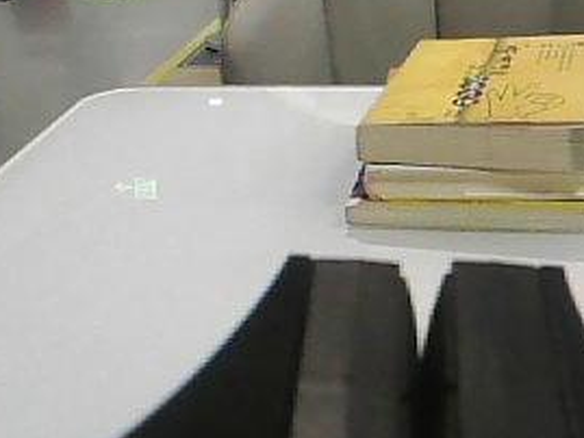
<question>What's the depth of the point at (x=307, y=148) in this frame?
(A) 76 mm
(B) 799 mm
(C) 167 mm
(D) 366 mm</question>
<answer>(B)</answer>
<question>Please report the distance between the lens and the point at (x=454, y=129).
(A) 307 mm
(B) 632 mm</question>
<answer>(B)</answer>
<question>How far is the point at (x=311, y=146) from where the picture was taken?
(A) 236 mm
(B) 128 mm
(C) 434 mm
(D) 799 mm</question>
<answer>(D)</answer>
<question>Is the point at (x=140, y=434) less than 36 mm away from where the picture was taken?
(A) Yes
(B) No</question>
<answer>(B)</answer>
